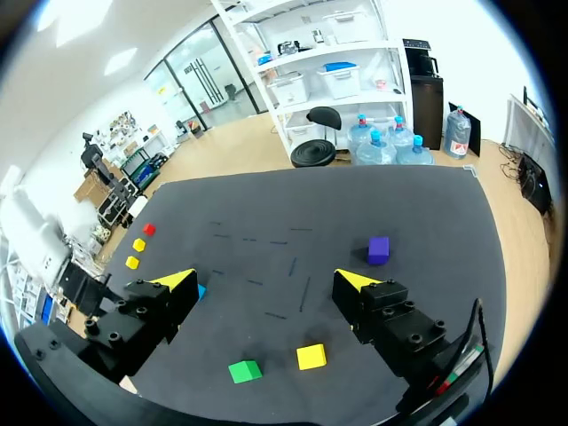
estimated 3D distance, pixel [305, 105] to pixel [264, 224]: 122 cm
nearer to lens (pixel [264, 224] / pixel [261, 313]): Pixel [261, 313]
est. distance pixel [261, 313] to pixel [181, 79]: 440 cm
additional distance pixel [216, 78] beyond pixel [305, 105]: 166 cm
pixel [181, 79] vs pixel [160, 145] closest: Pixel [181, 79]
range pixel [160, 145] to pixel [190, 159]: 158 cm
pixel [190, 159] depth (from camera): 312 cm
